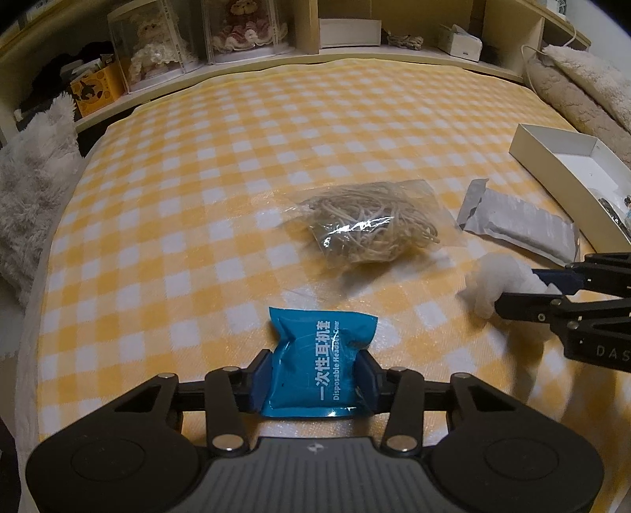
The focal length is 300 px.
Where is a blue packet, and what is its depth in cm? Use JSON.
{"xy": [314, 355], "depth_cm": 14.3}
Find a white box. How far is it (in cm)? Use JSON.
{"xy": [546, 152], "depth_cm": 25.3}
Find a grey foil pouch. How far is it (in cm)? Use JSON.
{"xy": [507, 218], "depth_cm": 22.9}
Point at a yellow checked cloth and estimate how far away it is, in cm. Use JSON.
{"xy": [174, 251], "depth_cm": 20.5}
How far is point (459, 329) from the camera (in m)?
0.18
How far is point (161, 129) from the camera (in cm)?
31.6
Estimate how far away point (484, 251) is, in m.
0.22
